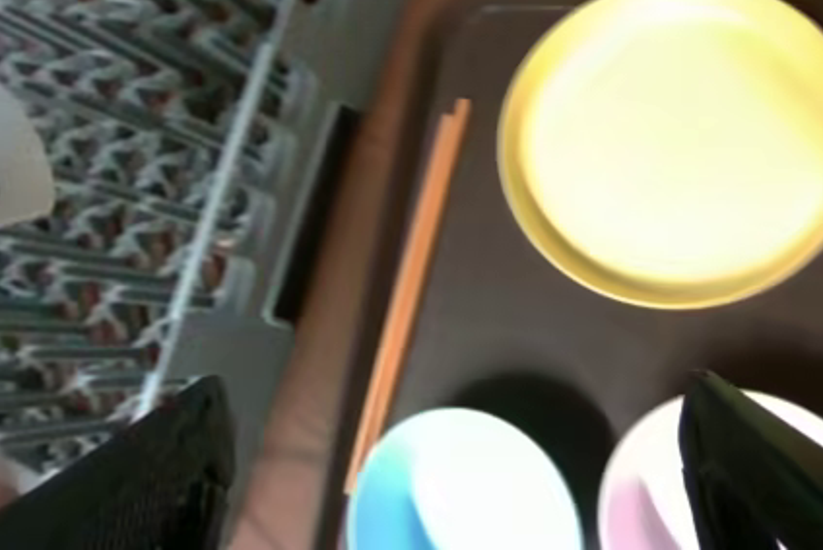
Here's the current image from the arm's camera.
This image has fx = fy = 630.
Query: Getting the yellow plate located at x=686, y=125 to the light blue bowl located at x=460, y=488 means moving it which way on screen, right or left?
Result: Left.
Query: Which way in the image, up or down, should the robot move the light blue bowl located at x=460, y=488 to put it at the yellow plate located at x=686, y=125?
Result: Up.
